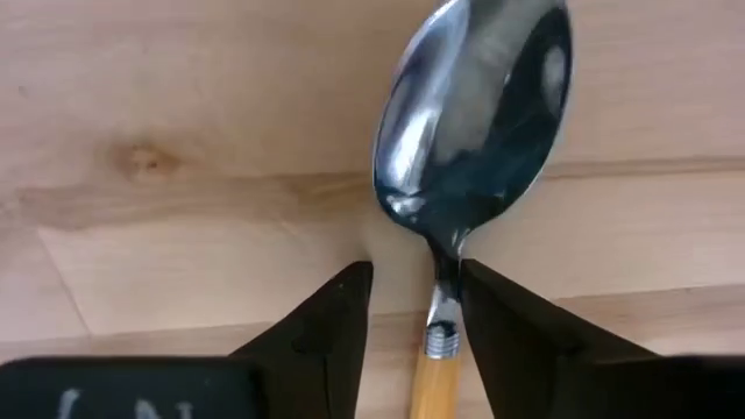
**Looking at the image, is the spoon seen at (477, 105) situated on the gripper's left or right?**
Pretty sure it's right.

